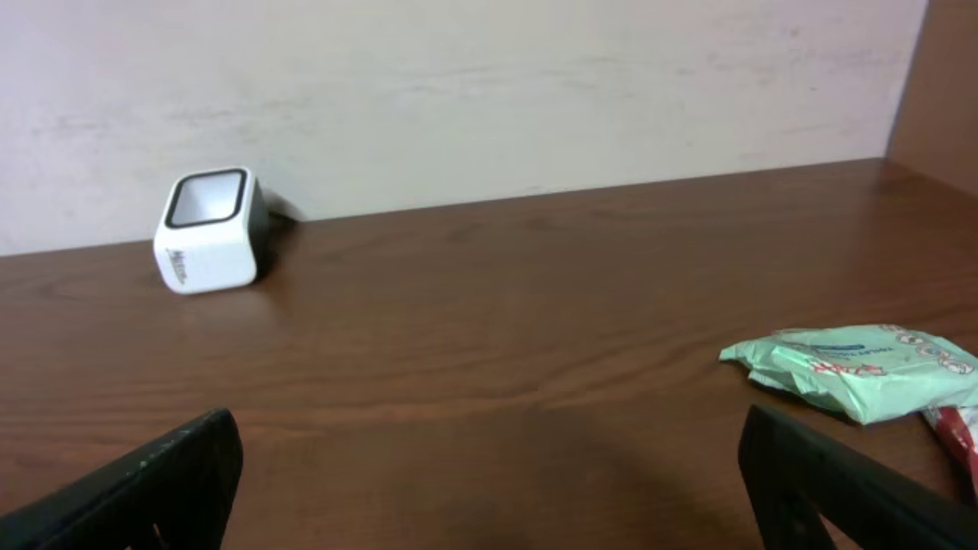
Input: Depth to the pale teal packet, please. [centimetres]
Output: Its depth is about 28.0 centimetres.
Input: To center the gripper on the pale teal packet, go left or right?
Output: For the pale teal packet, it's right.
